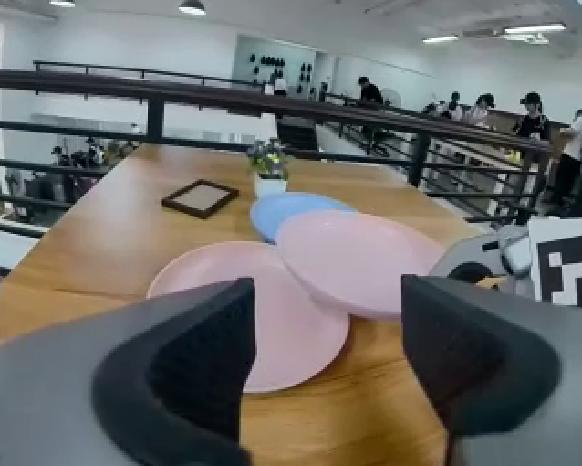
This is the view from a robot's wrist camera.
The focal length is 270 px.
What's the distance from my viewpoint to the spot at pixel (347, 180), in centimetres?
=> The spot at pixel (347, 180) sits about 91.5cm away.
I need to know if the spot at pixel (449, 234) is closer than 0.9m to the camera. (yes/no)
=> yes
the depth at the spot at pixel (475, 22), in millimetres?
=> It's roughly 3537mm from the lens.
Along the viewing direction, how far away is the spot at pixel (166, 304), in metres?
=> It's about 0.075m away.
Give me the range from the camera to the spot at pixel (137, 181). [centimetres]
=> Looks like 64.4cm.
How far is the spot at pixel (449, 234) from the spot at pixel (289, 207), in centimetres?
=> About 41.3cm apart.
